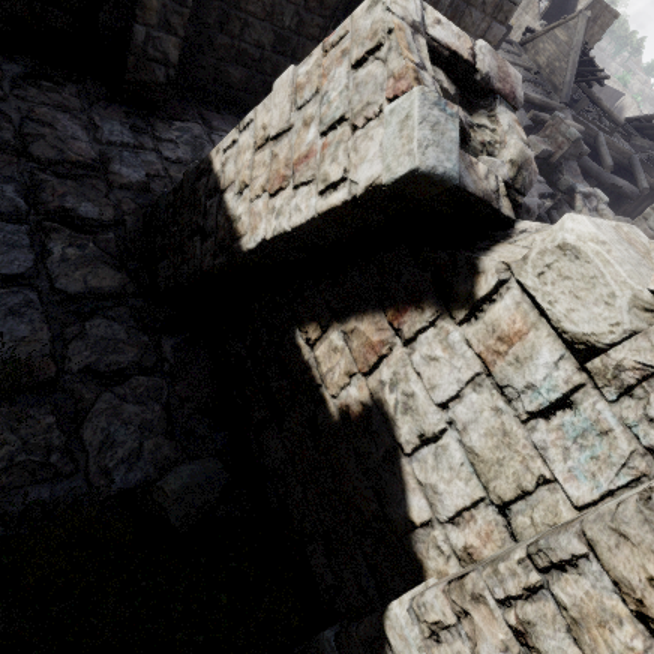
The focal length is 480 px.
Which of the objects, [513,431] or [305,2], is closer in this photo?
[513,431]

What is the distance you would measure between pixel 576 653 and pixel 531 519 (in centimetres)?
63

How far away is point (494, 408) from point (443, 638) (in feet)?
4.30

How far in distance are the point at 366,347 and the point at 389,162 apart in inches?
58.0

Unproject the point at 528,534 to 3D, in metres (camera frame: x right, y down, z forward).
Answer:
(1.12, 1.14, 2.64)

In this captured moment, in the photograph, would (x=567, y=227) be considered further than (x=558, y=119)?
No

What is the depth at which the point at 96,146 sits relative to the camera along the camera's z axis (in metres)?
7.09

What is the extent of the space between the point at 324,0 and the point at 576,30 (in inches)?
762

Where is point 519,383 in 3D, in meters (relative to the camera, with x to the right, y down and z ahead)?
(1.07, 0.30, 2.59)

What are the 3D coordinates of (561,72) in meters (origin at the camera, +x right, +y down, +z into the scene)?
(11.27, -12.23, 21.61)

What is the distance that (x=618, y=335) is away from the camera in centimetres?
213

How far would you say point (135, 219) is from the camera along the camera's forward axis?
21.5 ft

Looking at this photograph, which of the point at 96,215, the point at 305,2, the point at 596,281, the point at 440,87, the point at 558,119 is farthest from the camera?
the point at 558,119

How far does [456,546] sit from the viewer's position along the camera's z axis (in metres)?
3.06

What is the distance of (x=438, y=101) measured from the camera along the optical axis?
2.45 meters

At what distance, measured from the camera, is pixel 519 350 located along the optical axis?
257 centimetres

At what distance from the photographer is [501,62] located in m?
3.29

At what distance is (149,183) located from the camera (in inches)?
280

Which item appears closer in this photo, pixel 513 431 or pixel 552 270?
pixel 552 270

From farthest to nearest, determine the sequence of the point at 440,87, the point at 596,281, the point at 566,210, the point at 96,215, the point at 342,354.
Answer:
the point at 566,210, the point at 96,215, the point at 342,354, the point at 440,87, the point at 596,281

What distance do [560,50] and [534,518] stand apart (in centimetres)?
2687

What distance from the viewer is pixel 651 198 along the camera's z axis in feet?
77.1

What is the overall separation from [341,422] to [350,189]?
1912mm
